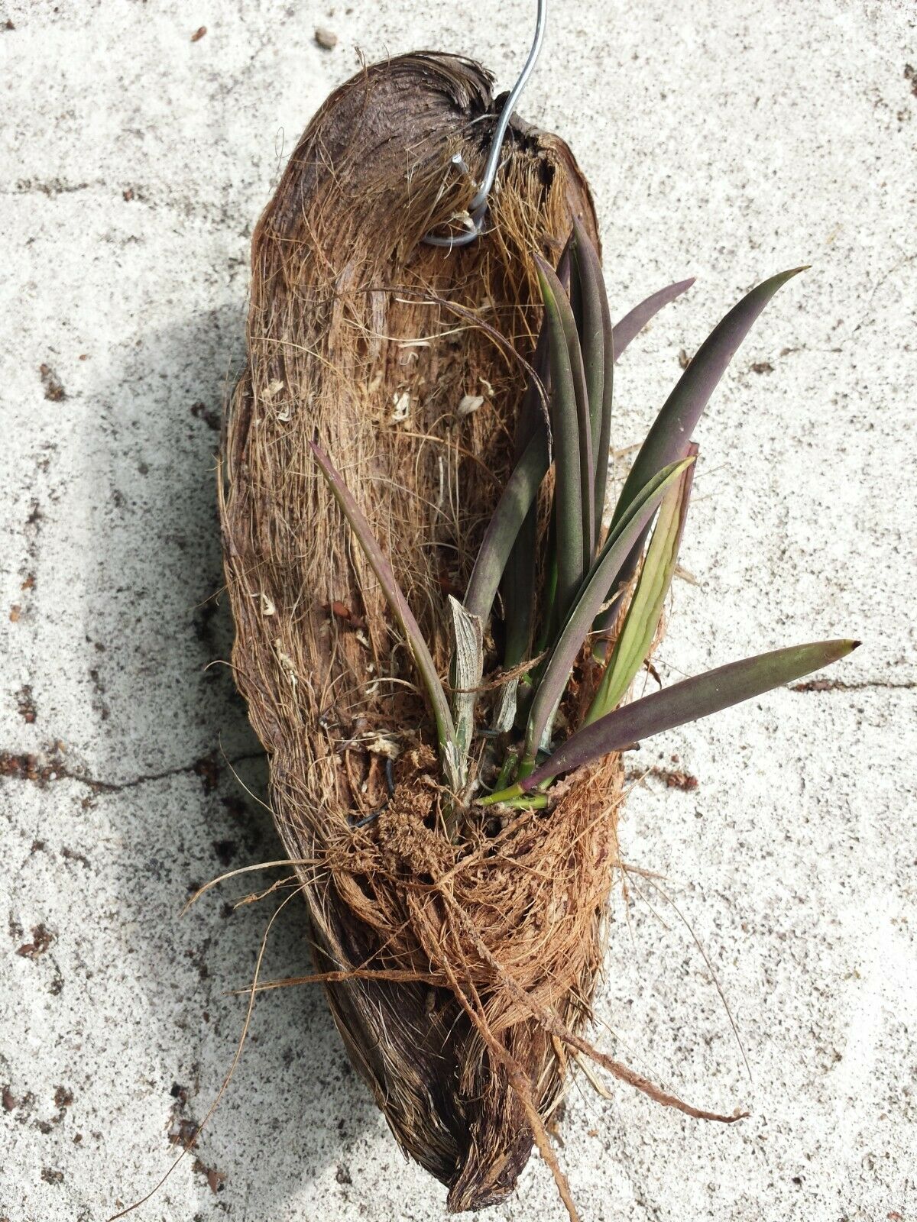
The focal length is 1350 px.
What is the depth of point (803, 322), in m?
0.400
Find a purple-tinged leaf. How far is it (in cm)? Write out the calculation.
Location: (542, 461)
Endpoints: (468, 608), (682, 281)
Size in the image = √((682 - 468)² + (608 - 281)²) = 391 px
Physical size ≈ 9.3 cm
Depth = focal length · physical size / size in the image = 1350 · 9.3 / 391 = 32.1 cm
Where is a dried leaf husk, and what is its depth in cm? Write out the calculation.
Location: (340, 643)
Endpoints: (366, 70), (452, 1207)
Size in the image = √((452 - 366)² + (1207 - 70)²) = 1140 px
Physical size ≈ 28.4 cm
Depth = focal length · physical size / size in the image = 1350 · 28.4 / 1140 = 33.6 cm
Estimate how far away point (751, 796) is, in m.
0.378
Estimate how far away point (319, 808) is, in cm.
32.1
